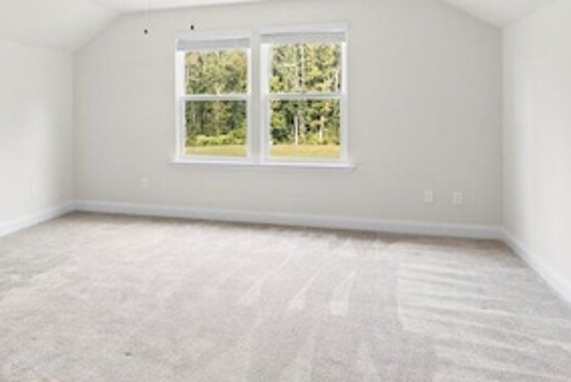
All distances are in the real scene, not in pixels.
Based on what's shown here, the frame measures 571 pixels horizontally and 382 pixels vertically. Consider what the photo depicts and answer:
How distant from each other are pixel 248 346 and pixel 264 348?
0.09 meters

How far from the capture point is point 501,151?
6.15 m

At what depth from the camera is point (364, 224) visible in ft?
21.0

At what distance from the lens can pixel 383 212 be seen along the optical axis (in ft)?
20.9

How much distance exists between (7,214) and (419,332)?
13.3 ft

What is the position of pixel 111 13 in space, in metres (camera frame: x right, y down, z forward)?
(-2.00, -2.06, 6.22)

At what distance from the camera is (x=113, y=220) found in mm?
6396

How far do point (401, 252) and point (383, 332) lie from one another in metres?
1.93

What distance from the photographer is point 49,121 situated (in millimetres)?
6205

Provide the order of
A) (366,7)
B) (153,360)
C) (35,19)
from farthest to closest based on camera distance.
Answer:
(366,7), (35,19), (153,360)

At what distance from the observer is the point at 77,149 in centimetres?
679

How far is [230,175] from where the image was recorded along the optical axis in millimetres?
6574

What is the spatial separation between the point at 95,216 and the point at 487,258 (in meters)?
4.03

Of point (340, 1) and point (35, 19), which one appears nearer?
point (35, 19)

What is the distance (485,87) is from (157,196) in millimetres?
3643

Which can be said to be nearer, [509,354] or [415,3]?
[509,354]

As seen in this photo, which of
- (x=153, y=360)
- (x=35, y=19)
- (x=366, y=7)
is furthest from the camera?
(x=366, y=7)

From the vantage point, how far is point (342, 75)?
631 cm

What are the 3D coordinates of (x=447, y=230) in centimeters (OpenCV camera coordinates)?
(152, 33, 629)

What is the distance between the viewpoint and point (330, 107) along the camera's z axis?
6.44 m

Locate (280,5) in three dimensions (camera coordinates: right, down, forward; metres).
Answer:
(-0.06, -2.04, 6.20)

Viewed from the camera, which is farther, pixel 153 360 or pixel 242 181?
pixel 242 181

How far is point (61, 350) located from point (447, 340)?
2.14 metres
